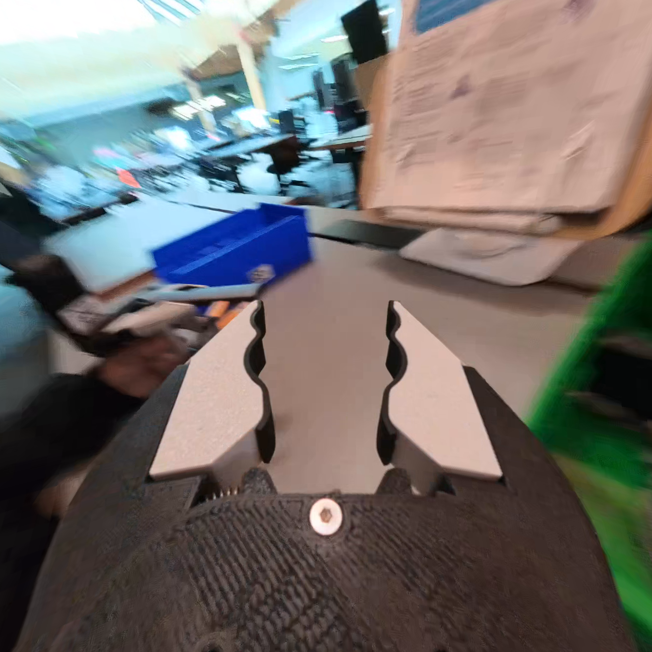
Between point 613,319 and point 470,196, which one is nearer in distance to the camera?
point 613,319

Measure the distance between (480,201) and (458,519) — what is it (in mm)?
383

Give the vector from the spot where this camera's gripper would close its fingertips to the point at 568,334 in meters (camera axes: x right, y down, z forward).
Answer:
(0.269, 0.024, 0.151)

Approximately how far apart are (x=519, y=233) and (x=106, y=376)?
1.617 feet

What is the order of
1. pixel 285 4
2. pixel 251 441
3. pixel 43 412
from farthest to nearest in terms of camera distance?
pixel 285 4 → pixel 43 412 → pixel 251 441

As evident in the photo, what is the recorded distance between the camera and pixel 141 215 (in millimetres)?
1390

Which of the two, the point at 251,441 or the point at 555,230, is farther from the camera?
the point at 555,230

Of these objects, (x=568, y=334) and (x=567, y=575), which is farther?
(x=568, y=334)

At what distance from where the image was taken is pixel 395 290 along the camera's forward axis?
44.3 centimetres

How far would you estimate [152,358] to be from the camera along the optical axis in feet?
0.985

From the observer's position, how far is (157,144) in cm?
491.8

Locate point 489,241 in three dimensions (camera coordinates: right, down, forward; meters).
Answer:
(0.283, -0.146, 0.474)

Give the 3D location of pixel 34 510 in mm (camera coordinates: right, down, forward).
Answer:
(-304, 192, 285)

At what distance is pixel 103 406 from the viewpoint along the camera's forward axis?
0.316 metres

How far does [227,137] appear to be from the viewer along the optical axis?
440.2 centimetres

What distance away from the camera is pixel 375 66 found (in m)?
1.586

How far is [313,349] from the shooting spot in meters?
0.378

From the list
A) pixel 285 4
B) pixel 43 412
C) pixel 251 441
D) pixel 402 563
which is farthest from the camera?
pixel 285 4

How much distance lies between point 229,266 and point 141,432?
44.6 centimetres

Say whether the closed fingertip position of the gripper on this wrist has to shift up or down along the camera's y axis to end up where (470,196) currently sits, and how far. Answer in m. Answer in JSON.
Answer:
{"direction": "up", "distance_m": 0.149}

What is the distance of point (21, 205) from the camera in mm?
2348

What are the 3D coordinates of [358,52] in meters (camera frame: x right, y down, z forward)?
(0.188, -1.590, 1.588)

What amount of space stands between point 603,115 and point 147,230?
1.281 metres

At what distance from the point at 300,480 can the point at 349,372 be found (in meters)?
0.129

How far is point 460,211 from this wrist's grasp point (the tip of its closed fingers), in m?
0.301

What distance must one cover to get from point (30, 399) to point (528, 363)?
1.784 ft

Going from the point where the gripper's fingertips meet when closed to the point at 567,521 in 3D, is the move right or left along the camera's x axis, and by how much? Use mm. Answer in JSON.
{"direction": "right", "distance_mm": 47}
